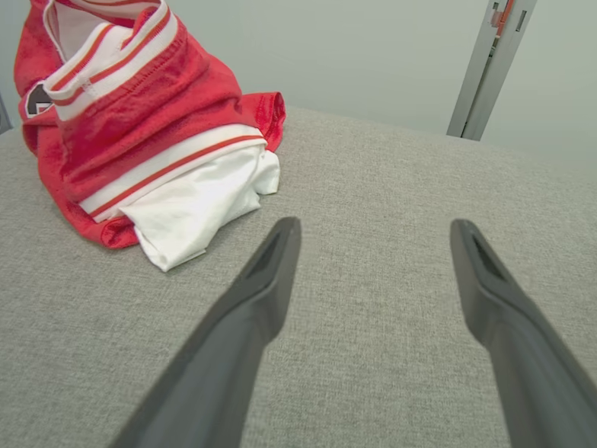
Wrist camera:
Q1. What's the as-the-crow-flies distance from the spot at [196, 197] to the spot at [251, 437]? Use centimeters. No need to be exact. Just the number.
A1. 14

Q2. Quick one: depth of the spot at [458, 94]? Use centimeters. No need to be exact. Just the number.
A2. 68

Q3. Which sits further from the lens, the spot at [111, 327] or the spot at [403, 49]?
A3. spot at [403, 49]

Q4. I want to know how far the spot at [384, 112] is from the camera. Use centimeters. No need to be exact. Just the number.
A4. 73

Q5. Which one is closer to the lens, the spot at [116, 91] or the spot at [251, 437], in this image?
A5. spot at [251, 437]

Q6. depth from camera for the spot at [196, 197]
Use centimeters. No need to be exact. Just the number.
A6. 25

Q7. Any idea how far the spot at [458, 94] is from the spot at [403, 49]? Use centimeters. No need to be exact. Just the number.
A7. 14

